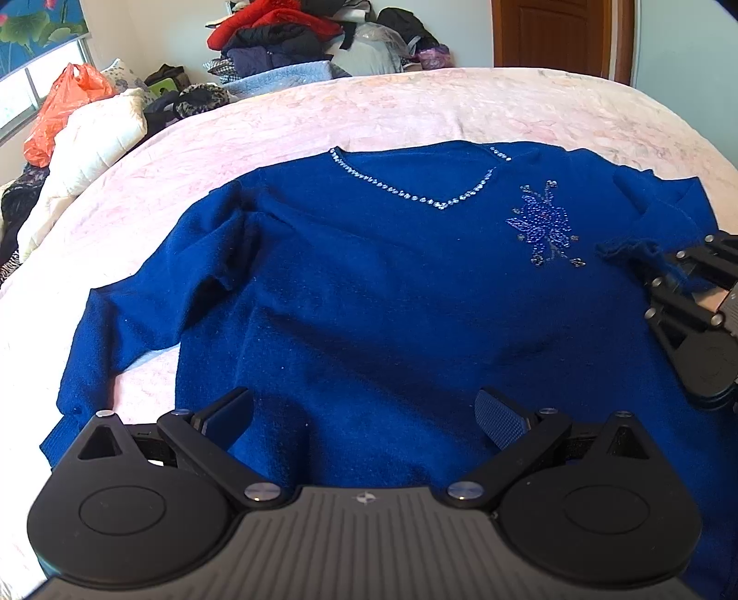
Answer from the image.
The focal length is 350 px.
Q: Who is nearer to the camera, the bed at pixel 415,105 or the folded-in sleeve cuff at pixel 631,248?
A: Between the folded-in sleeve cuff at pixel 631,248 and the bed at pixel 415,105, the nearer to the camera turns out to be the folded-in sleeve cuff.
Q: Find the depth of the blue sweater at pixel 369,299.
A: The range from the camera to the blue sweater at pixel 369,299 is 9.3 inches.
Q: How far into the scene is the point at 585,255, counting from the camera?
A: From the lens, the point at 585,255 is about 9.0 inches away.
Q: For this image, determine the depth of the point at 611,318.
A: The distance between the lens and the point at 611,318 is 7.5 inches.
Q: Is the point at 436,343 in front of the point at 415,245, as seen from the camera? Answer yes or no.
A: Yes.
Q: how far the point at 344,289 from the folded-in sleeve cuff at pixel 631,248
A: The segment joining the point at 344,289 and the folded-in sleeve cuff at pixel 631,248 has a length of 8.7 inches.
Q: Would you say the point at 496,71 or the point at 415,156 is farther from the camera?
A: In terms of distance to the camera, between the point at 496,71 and the point at 415,156 the larger belongs to the point at 496,71.
